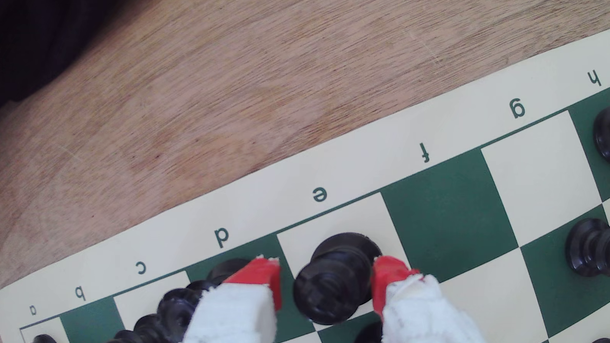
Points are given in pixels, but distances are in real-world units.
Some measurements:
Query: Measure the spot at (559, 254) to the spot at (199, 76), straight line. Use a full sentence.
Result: In the real scene, the spot at (559, 254) and the spot at (199, 76) are separated by 14.9 centimetres, point to point.
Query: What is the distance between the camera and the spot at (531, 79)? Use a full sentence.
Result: The camera is separated from the spot at (531, 79) by 15.1 centimetres.
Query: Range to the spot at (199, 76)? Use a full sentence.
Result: From where the picture was taken, the spot at (199, 76) is about 17.5 centimetres away.
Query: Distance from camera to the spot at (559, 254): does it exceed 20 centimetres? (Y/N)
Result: N.
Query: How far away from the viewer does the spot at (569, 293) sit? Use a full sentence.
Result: Along the camera's viewing axis, the spot at (569, 293) is 14.1 centimetres out.
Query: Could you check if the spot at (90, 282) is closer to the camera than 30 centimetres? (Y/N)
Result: Y.
